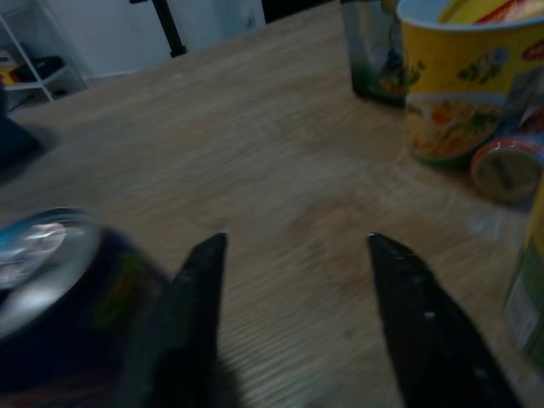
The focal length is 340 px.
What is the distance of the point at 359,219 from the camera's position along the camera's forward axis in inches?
9.42

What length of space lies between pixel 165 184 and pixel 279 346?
0.630ft

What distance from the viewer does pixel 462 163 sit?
24.0 cm

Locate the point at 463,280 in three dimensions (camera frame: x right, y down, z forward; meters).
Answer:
(0.109, 0.045, 0.192)

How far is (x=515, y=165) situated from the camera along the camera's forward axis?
203mm

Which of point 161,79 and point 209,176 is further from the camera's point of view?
point 161,79

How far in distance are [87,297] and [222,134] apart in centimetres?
27.3

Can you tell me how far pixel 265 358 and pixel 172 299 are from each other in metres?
0.12

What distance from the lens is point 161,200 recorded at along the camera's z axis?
0.977ft

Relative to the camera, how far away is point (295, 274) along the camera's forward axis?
217mm

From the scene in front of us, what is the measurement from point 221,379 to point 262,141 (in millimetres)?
222

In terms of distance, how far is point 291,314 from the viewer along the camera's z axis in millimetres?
197

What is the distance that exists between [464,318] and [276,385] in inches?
4.96

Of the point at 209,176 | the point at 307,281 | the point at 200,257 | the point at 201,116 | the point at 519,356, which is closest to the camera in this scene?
the point at 200,257

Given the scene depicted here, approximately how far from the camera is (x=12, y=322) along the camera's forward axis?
95 millimetres

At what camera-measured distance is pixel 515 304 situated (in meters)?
0.16

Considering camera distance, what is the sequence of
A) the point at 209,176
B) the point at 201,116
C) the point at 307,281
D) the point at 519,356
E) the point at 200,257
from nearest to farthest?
the point at 200,257 < the point at 519,356 < the point at 307,281 < the point at 209,176 < the point at 201,116

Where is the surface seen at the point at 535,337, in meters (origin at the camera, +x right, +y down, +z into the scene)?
(0.115, 0.059, 0.146)

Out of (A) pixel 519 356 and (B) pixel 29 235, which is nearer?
(B) pixel 29 235

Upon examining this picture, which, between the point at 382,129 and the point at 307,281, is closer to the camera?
the point at 307,281

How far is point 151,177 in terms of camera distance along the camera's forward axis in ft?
1.07

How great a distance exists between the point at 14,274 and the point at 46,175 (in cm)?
31.5

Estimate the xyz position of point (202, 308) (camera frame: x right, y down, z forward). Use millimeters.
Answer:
(-16, 23, 74)
